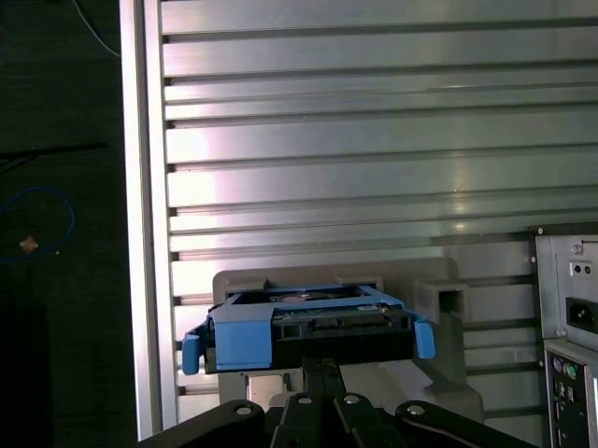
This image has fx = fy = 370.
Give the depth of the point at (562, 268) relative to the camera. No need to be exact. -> approx. 31 centimeters
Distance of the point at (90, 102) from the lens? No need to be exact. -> approx. 114 centimeters
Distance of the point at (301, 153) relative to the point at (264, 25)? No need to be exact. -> approx. 12 centimeters
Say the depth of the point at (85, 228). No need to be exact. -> approx. 113 centimeters
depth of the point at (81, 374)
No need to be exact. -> approx. 111 centimeters
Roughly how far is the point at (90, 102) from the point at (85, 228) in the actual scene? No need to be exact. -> approx. 40 centimeters
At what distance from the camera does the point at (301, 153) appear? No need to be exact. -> approx. 33 centimeters
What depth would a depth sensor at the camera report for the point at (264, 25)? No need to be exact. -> approx. 34 centimeters
